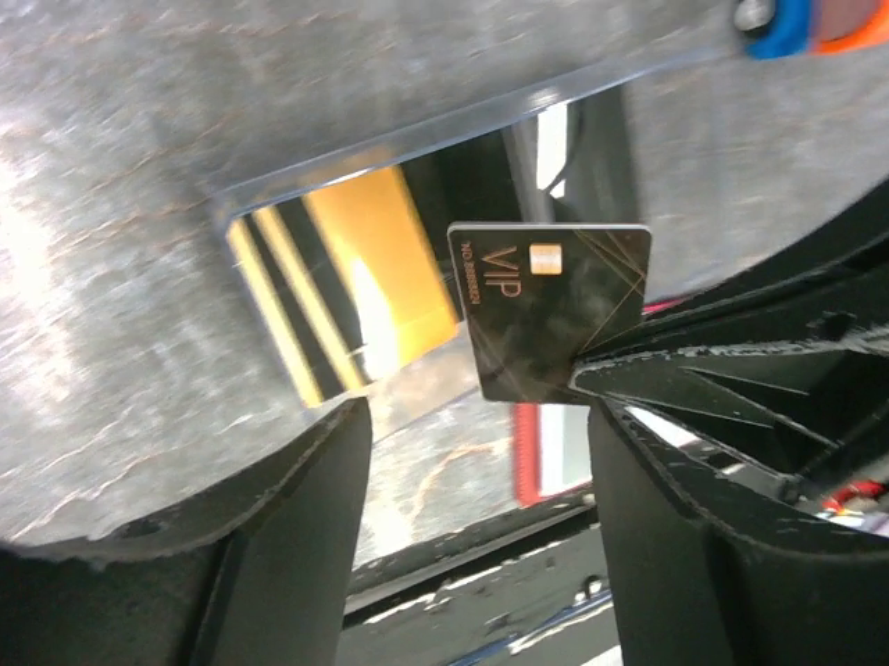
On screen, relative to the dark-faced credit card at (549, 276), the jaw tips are lower.
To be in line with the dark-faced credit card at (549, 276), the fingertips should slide 2 centimeters to the right.
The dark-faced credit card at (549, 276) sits 17 centimeters from the camera.
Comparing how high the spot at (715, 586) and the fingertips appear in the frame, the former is lower.
